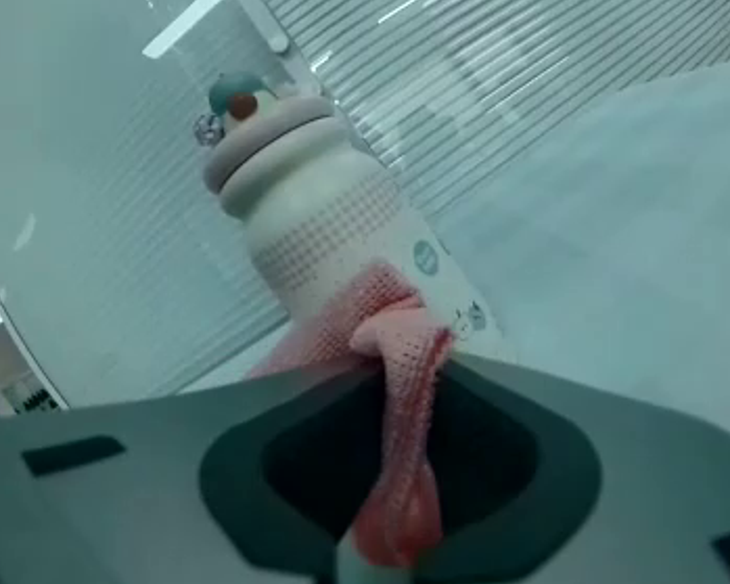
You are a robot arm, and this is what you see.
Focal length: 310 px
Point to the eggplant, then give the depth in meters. I can't spot any eggplant.
